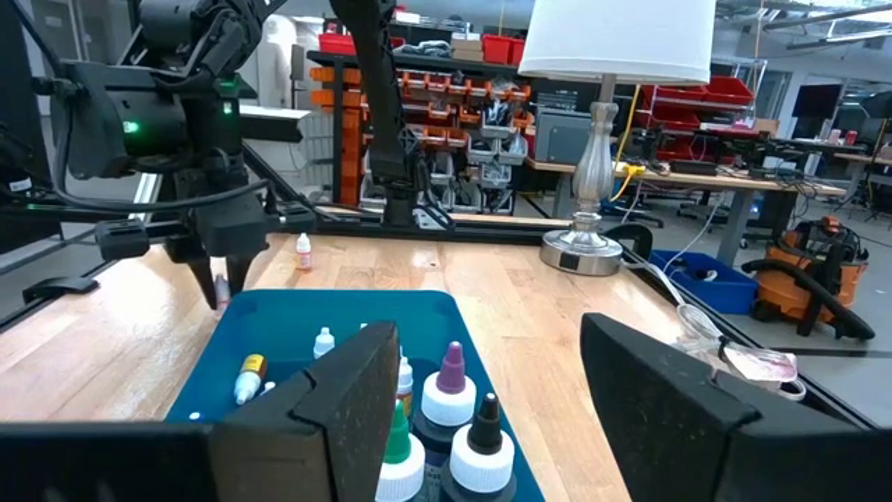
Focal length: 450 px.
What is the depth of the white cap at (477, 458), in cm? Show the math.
True span ≈ 2.7 cm
Edge pixels: (450, 454), (512, 465)
Span in pixels = √((512 - 450)² + (465 - 454)²) = 63 px
Depth = focal length · true span / span in pixels = 450 · 2.7 / 63 = 19.3 cm
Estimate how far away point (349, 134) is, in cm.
288.3
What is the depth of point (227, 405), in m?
0.335
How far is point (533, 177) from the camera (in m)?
2.524
